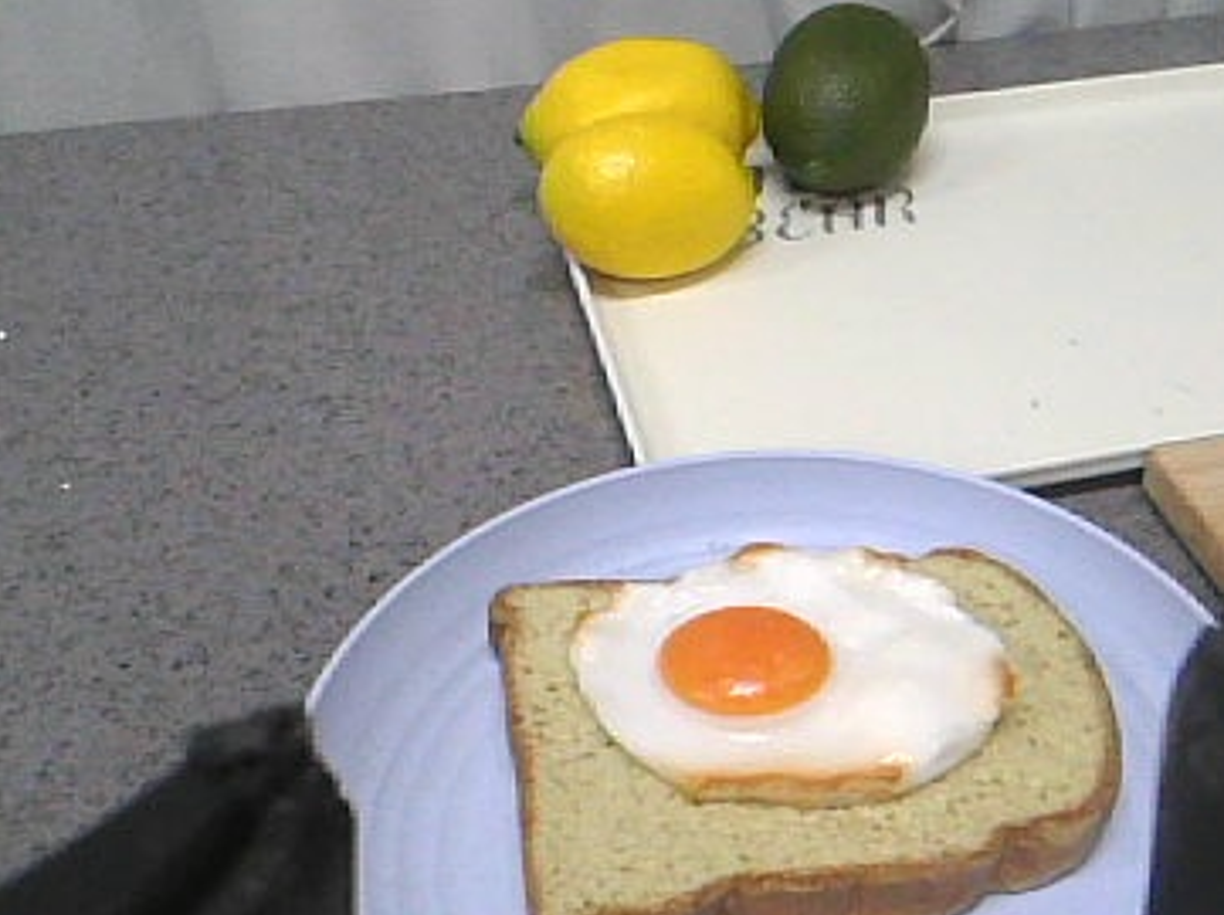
<question>What does the lime at column 845, row 83 measure across?
(A) 1.6 in (B) 2.5 in (C) 1.0 in</question>
<answer>B</answer>
